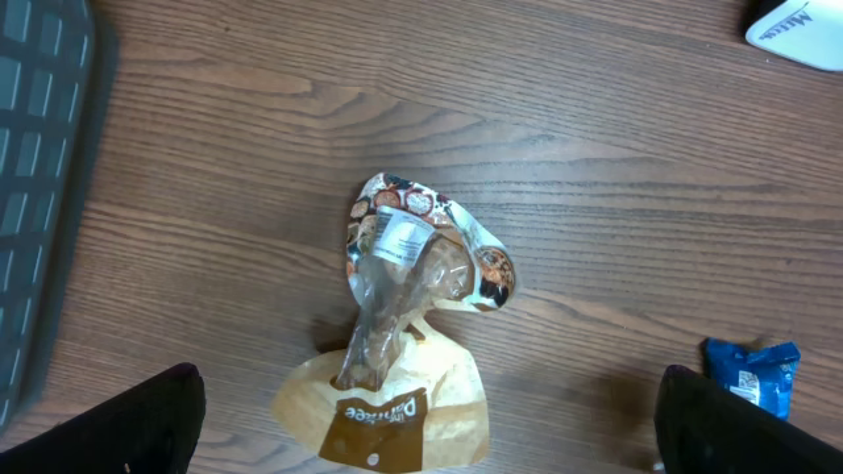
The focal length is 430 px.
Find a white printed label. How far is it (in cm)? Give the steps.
Position in the image: (402, 235)
Edge pixels: (377, 228), (423, 247)
Apparent span = sqrt((423 - 377)^2 + (247 - 228)^2) = 50 px
Real span ≈ 3.4 cm
Distance from the camera = focal length * real span / apparent span = 430 * 3.4 / 50 = 29.2 cm
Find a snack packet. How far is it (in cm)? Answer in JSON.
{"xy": [378, 403], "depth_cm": 28.9}
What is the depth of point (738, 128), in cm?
32.7
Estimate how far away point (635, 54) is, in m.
0.321
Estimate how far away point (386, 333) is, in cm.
28.3
